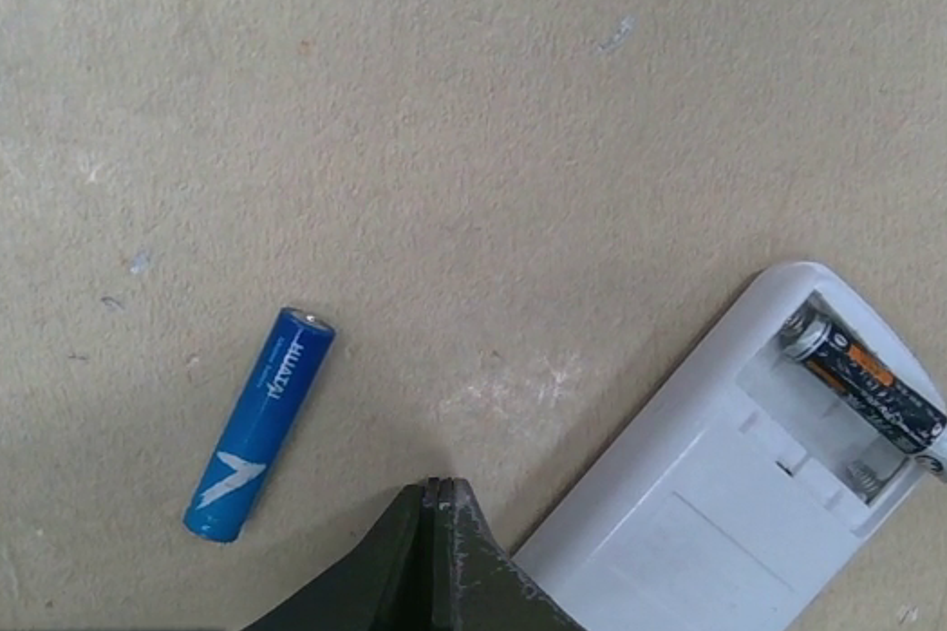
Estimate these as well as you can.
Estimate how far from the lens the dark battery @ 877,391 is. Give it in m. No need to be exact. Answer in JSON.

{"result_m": 0.14}

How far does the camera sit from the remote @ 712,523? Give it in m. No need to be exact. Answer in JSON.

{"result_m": 0.15}

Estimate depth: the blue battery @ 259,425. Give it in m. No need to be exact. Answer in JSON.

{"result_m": 0.13}

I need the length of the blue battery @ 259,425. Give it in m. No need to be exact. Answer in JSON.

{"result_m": 0.04}

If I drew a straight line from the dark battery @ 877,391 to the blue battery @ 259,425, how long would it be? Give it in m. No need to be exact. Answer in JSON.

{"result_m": 0.11}

